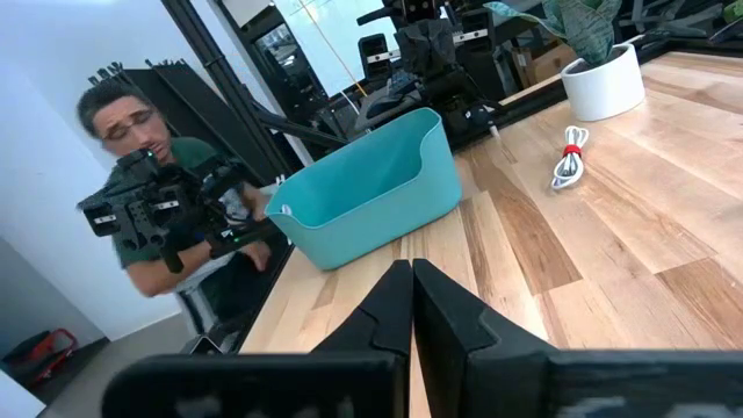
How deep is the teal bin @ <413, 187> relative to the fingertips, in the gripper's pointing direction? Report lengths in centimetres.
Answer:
35.2 cm
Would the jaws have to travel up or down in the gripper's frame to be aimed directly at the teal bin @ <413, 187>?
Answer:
down
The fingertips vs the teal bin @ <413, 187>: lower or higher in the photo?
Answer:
lower
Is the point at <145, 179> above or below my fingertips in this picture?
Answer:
above
